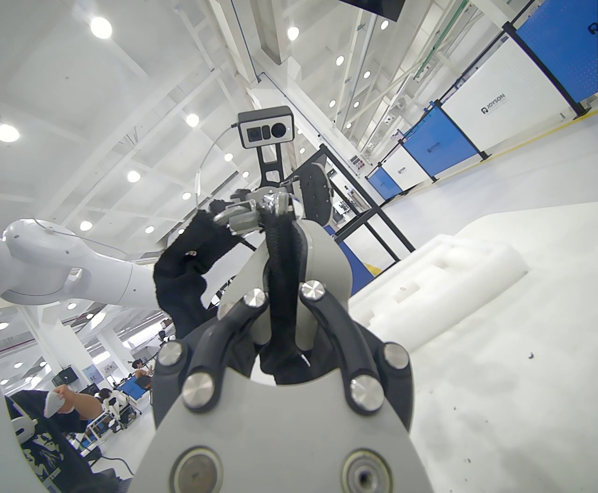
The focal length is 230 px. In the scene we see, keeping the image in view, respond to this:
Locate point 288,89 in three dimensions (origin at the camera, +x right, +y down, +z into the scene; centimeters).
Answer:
(-4.1, -289.2, 424.6)

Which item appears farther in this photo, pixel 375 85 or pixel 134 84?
pixel 375 85

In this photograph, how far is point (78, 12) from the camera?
2418 mm

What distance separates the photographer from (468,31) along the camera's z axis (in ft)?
12.99

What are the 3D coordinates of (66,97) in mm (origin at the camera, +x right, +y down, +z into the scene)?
(-3440, -2179, 3144)

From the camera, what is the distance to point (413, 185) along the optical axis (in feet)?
13.58

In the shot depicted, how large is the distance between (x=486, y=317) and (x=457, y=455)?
17.1cm

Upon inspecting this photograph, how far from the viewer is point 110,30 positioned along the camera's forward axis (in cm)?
276.5

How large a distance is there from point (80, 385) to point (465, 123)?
26.759 feet

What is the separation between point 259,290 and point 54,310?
7059 mm

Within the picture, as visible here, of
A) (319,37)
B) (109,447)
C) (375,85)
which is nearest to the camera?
(109,447)

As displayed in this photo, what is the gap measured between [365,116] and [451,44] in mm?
2296

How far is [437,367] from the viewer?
260 mm

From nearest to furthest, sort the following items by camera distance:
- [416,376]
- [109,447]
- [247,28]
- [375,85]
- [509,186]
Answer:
[416,376], [509,186], [109,447], [247,28], [375,85]

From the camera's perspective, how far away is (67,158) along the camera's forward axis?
3.78 meters

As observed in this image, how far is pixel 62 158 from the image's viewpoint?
3736 mm

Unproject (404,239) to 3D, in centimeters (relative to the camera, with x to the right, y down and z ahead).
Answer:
(45.1, 0.3, 87.4)

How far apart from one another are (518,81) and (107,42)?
5.19 m

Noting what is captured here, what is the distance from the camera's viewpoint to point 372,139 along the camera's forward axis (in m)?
5.68

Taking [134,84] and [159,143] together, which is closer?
[134,84]

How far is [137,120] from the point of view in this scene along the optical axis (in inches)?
155.08

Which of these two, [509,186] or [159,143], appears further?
[159,143]

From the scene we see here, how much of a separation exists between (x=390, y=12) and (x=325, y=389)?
3.87 metres
